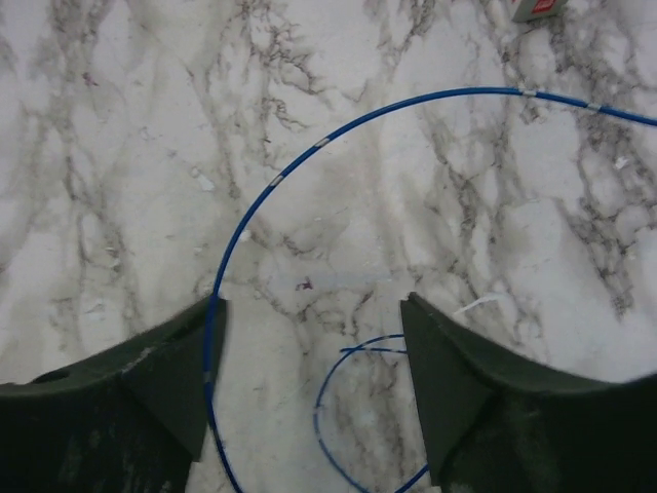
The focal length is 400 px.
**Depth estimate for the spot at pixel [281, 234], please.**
23.3 centimeters

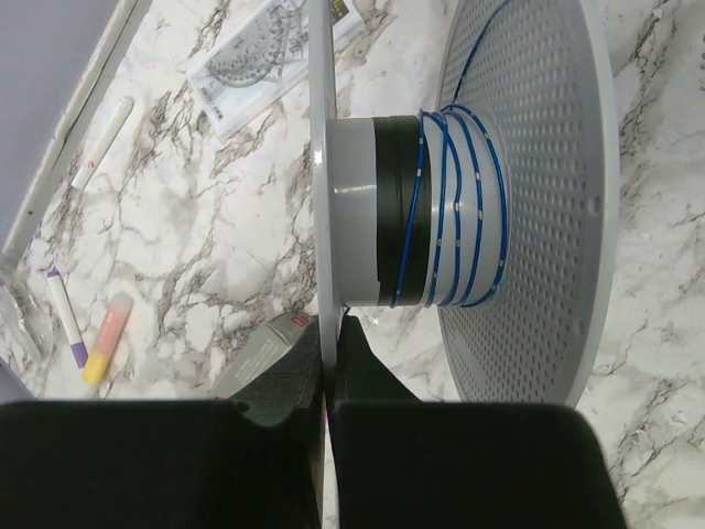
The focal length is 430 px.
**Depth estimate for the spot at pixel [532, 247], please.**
13.9 centimeters

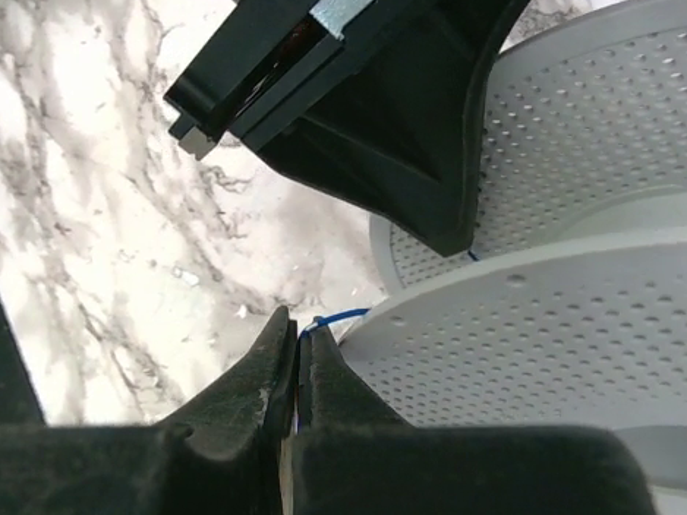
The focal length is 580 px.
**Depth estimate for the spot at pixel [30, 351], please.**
40.1 centimeters

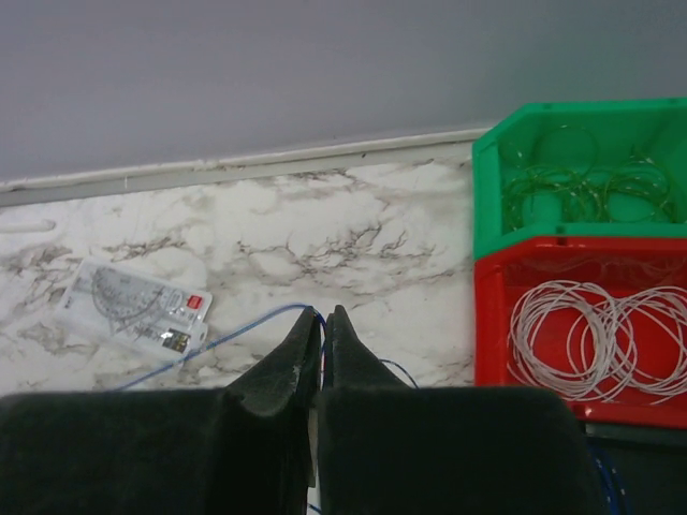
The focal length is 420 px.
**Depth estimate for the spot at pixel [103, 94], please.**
41.3 centimeters

